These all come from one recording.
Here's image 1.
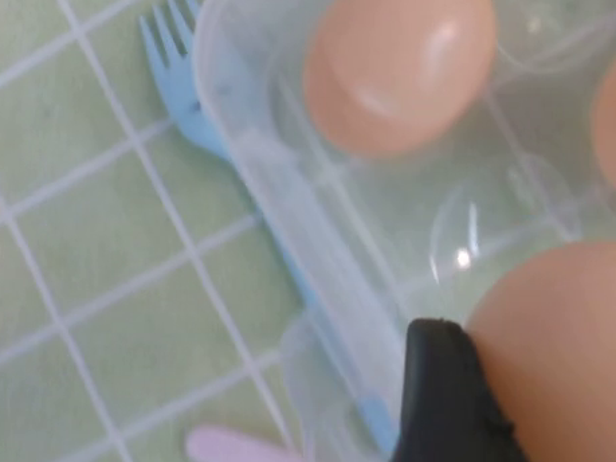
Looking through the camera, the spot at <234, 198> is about 0.25 m away.
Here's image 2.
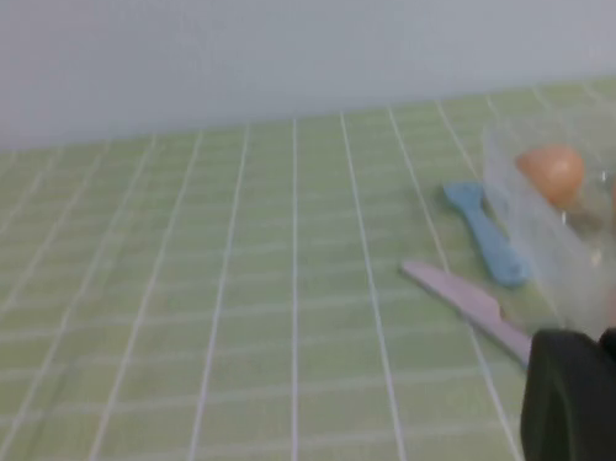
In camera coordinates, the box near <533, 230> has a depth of 0.43 m.
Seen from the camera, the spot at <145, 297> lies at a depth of 0.49 m.
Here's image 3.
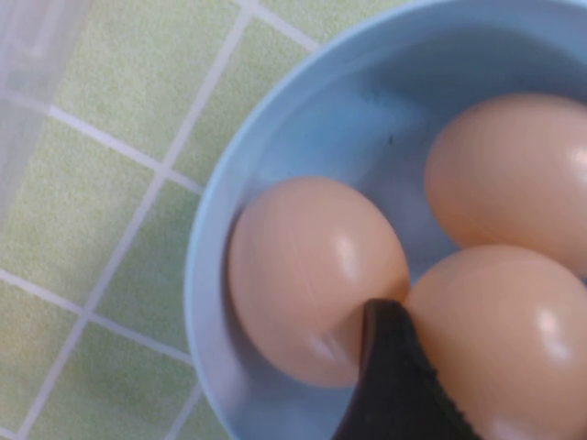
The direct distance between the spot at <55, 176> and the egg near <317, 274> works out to 0.08 m.
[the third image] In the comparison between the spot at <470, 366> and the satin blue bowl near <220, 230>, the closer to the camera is the spot at <470, 366>.
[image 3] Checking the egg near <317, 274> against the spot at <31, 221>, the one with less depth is the egg near <317, 274>.
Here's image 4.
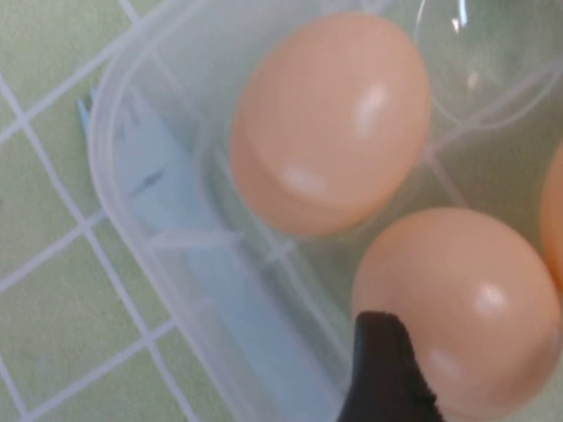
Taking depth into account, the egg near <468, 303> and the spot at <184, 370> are 0.10 m apart.
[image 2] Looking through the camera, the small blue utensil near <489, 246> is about 0.47 m away.
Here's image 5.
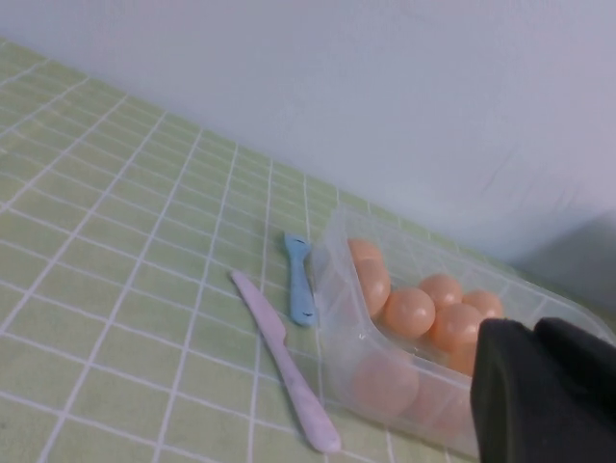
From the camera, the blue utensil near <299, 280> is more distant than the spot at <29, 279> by 0.14 m.
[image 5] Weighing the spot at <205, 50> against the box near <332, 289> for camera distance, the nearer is the box near <332, 289>.
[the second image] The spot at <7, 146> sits 0.77 m from the camera.
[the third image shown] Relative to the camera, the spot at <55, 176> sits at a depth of 0.15 m.
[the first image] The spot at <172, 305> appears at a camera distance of 0.26 m.
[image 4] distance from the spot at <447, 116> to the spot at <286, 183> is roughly 0.06 m
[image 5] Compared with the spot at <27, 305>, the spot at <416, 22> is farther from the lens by 0.35 m.
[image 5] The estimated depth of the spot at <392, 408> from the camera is 0.38 m.
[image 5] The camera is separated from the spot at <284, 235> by 0.58 m.
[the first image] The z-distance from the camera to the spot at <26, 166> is 0.27 m.
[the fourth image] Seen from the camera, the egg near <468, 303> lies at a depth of 0.13 m.
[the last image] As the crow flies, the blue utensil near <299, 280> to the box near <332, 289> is 0.05 m.
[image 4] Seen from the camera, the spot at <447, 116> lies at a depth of 0.18 m.
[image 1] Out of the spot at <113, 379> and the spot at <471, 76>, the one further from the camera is the spot at <113, 379>.
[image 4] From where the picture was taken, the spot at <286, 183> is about 0.15 m away.
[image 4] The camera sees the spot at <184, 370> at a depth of 0.20 m.
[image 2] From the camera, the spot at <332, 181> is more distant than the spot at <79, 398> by 0.21 m.
